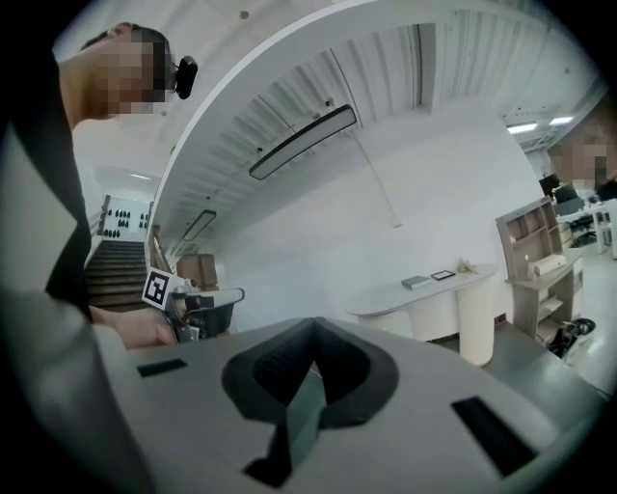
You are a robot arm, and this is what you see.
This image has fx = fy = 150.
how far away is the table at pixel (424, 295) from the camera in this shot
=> The camera sees the table at pixel (424, 295) at a depth of 0.77 m.
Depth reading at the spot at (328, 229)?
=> Measured from the camera, the spot at (328, 229) is 1.69 m away.
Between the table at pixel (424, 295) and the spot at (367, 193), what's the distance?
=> Taking depth into account, the table at pixel (424, 295) and the spot at (367, 193) are 1.15 m apart.
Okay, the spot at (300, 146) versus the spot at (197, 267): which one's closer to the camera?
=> Depth-wise, of the spot at (300, 146) and the spot at (197, 267), the nearer is the spot at (197, 267).
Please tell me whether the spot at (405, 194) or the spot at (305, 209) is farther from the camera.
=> Of the two, the spot at (405, 194) and the spot at (305, 209), the farther is the spot at (305, 209).
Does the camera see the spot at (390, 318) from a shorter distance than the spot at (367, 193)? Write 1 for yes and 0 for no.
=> 1
